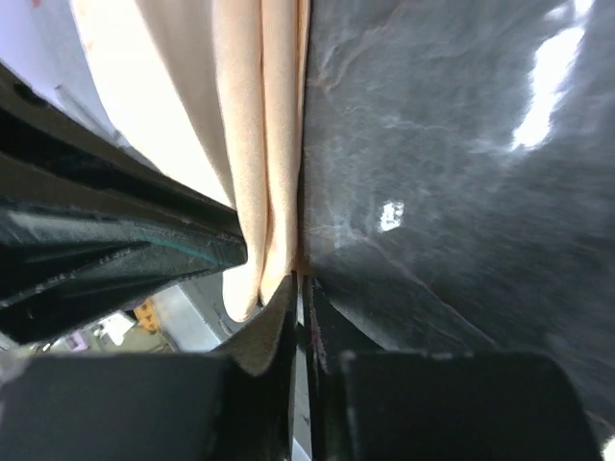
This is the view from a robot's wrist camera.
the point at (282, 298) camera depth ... 11.7cm
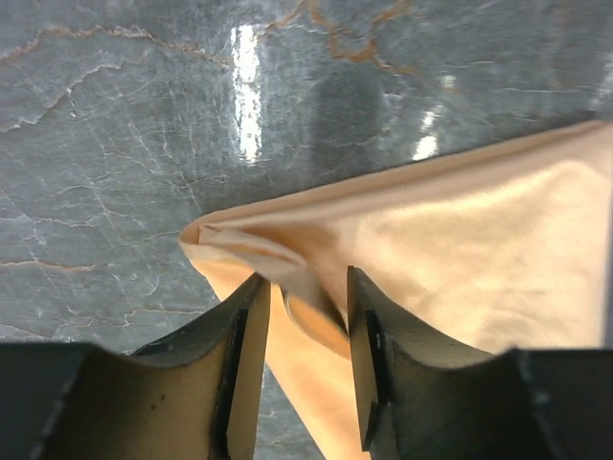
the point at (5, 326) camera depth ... 22.7cm
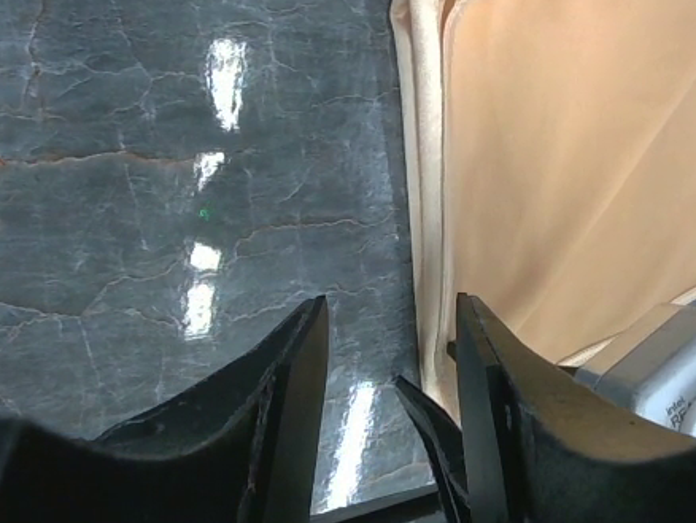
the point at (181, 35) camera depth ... 19.8cm
